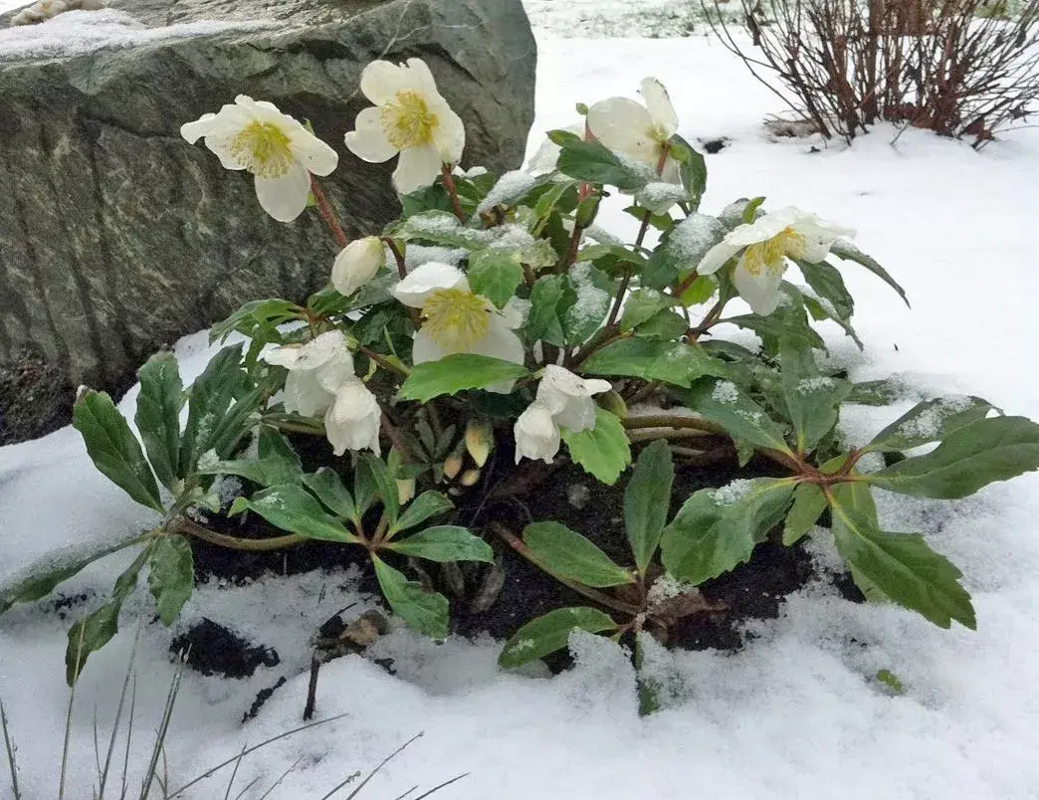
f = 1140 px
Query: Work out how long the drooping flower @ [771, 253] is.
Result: 2.8 inches
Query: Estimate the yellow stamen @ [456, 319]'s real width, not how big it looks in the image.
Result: 1.3 inches
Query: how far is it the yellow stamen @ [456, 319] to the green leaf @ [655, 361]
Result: 3.9 inches
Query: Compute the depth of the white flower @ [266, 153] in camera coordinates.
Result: 21.9 inches
